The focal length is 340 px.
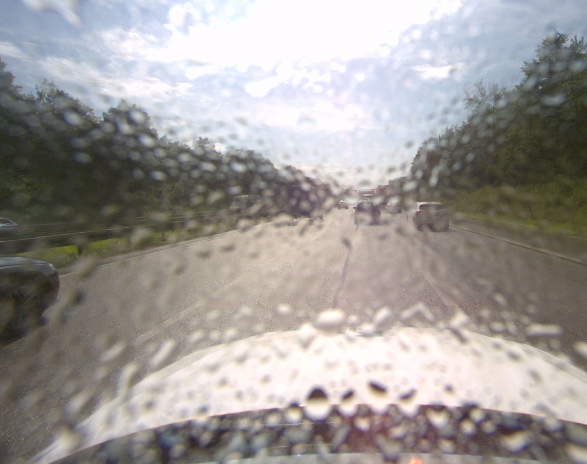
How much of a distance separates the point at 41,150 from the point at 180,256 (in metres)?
51.4

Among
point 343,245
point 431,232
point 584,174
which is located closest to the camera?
point 343,245

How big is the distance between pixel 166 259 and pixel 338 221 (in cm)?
1685

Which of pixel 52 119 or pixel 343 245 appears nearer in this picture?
pixel 343 245

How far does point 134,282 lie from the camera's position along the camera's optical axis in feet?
24.0

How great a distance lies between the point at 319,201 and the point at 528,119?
20.0 m

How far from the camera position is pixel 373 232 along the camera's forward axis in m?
15.9

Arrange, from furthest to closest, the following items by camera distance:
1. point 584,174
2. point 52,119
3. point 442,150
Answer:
1. point 442,150
2. point 52,119
3. point 584,174

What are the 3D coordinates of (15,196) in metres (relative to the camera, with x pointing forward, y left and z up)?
(38.68, 26.11, 3.71)

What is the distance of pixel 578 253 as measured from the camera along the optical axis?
7.86 m

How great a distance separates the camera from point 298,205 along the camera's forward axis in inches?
919

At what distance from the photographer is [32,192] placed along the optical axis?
41.7 meters

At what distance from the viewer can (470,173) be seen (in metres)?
48.0

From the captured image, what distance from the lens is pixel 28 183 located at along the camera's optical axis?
39875 millimetres

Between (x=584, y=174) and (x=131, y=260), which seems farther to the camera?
(x=584, y=174)

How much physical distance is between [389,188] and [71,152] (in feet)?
149

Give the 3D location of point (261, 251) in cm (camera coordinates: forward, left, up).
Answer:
(1091, 86, -55)

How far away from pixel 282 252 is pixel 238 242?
3760 millimetres

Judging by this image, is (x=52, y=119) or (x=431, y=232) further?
(x=52, y=119)

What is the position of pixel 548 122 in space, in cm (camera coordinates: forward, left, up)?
(2426, -2128, 891)

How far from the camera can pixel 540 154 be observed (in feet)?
87.3

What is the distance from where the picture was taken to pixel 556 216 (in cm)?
1767

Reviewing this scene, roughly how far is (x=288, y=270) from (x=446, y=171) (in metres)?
52.6
